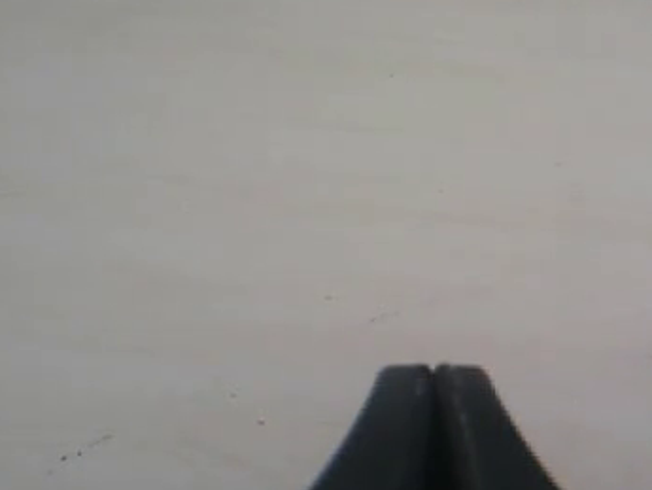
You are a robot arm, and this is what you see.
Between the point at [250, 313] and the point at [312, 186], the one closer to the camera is the point at [250, 313].
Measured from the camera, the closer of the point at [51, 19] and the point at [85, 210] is the point at [85, 210].
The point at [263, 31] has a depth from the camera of 58.2 centimetres.
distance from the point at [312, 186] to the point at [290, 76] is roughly 10.9 centimetres
